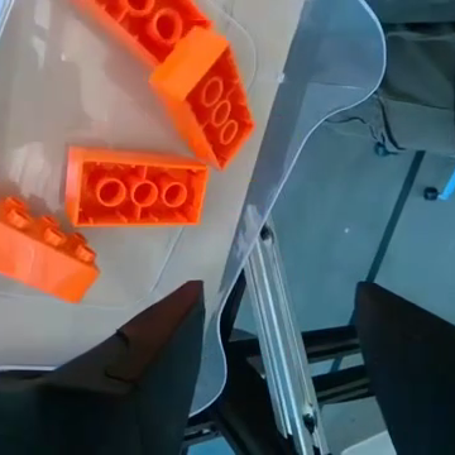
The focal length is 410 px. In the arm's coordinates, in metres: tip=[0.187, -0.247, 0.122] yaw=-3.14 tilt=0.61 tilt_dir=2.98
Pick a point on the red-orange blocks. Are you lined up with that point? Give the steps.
Red-orange blocks: pixel (135, 194)
Spot straight below the gripper: (139, 191)
Gap right in the image ~ -0.001 m
Gap up in the image ~ -0.002 m
Image right, in the arm's axes = (cos(yaw), sin(yaw)) = (cos(-3.14), sin(-3.14)) = (-1.000, -0.002)
Image up, in the arm's axes = (-sin(yaw), cos(yaw)) = (0.002, -1.000)
Move = gap right * image right + gap up * image up = -0.001 * (-1.000, -0.002) + (-0.002) * (0.002, -1.000) = (0.001, 0.002) m
Goal = tip + move = (0.187, -0.247) + (0.001, 0.002) = (0.188, -0.245) m
Length of the move = sqrt(0.001**2 + 0.002**2) = 0.002 m
Lined up (within 0.02 m)? 0.002 < 0.02, so yes
